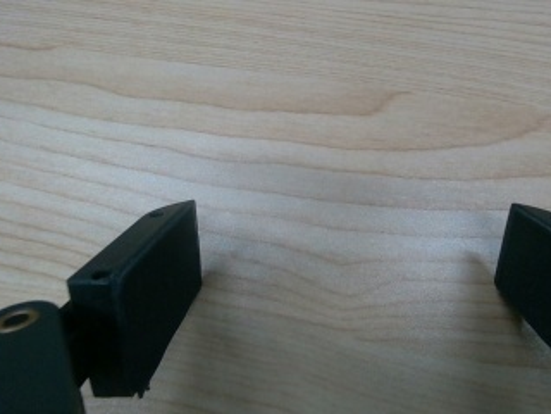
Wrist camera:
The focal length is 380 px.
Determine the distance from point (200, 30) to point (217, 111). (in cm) 4.7
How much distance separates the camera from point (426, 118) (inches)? 6.0
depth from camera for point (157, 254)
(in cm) 7.9
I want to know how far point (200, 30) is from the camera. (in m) 0.178
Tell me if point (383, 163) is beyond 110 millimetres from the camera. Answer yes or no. yes
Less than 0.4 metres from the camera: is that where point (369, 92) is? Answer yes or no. yes
